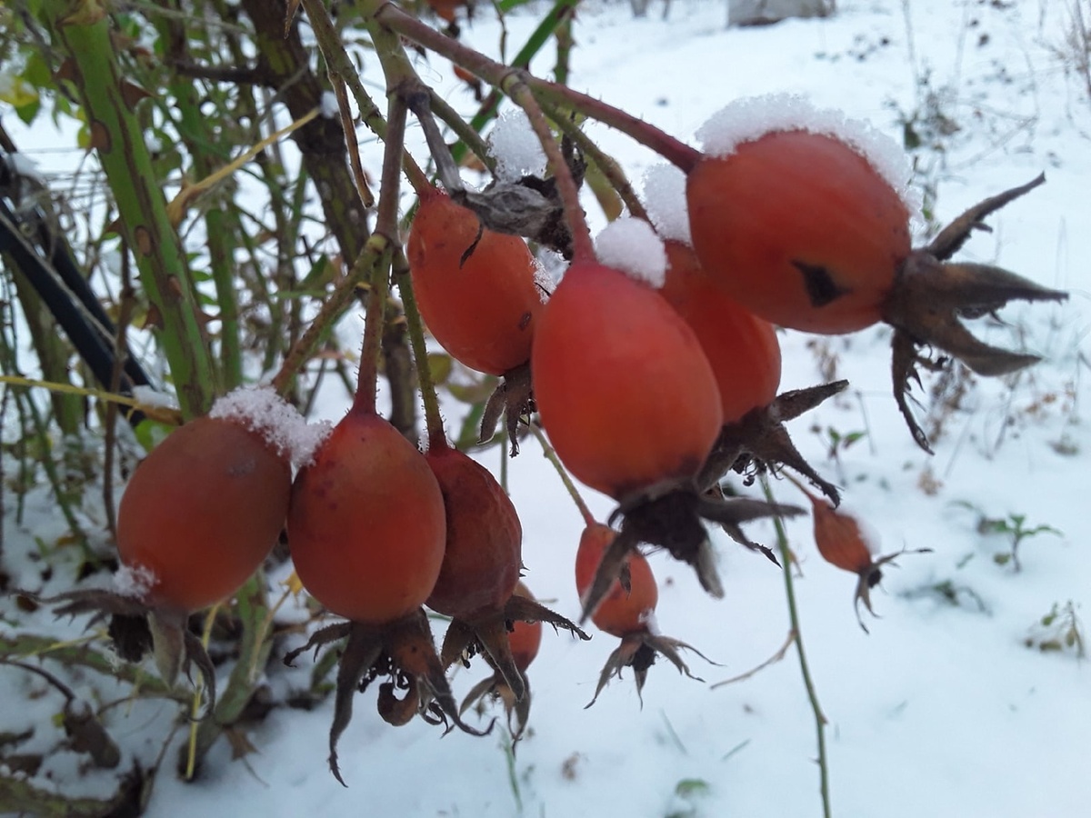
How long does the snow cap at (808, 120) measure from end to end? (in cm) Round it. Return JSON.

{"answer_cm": 2}

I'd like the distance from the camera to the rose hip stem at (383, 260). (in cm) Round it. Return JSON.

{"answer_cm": 11}

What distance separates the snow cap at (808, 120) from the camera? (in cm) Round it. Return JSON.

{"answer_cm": 10}

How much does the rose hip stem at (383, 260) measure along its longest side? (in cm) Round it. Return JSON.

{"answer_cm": 3}

